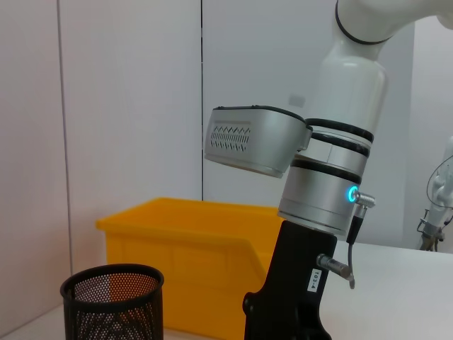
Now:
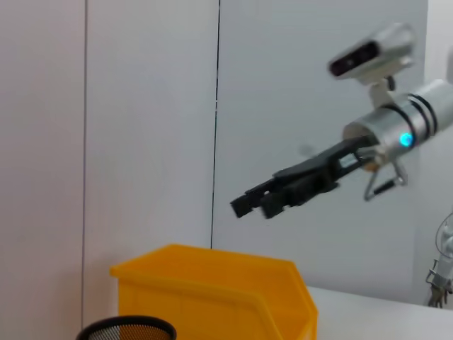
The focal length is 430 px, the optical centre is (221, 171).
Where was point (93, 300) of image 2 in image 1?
[83, 255]
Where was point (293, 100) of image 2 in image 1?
[281, 46]
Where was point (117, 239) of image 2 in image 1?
[104, 194]
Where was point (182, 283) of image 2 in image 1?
[170, 231]
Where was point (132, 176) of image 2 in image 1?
[115, 128]
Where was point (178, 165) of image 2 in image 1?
[164, 118]
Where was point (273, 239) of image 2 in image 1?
[264, 191]
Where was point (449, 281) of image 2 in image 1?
[439, 229]
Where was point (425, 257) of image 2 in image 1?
[416, 207]
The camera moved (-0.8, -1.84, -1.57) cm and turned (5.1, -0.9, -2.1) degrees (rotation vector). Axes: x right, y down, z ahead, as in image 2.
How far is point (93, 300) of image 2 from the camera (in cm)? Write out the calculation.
In image 1: (83, 255)
Lens distortion: small
Corrected for the turn = (83, 255) rotated by (-5.1, 0.9, 2.1) degrees = (84, 290)
Shift in y = 290 - 300 = -10 px
Pixels from centre = 290 - 171 = 119 px
Depth = (focal length × move down - pixels from centre × move ahead) / shift = (430 × (-1.84) - 119 × (-1.57)) / (-10) = (-791.2 - (-186.83)) / (-10) = -604.37 / (-10) = 60.4 cm
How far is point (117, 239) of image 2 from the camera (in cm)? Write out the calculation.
In image 1: (104, 194)
Lens distortion: small
Corrected for the turn = (104, 194) rotated by (-5.1, 0.9, 2.1) degrees = (109, 228)
Shift in y = 228 - 239 = -11 px
Pixels from centre = 228 - 171 = 57 px
Depth = (focal length × move down - pixels from centre × move ahead) / shift = (430 × (-1.84) - 57 × (-1.57)) / (-11) = (-791.2 - (-89.49)) / (-11) = -701.71 / (-11) = 63.8 cm
